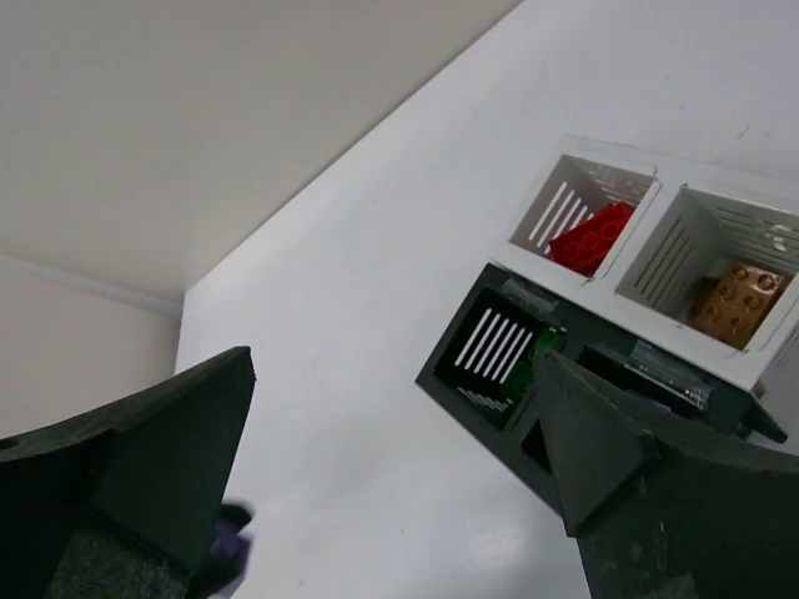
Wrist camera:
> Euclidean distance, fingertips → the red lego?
25.4 cm
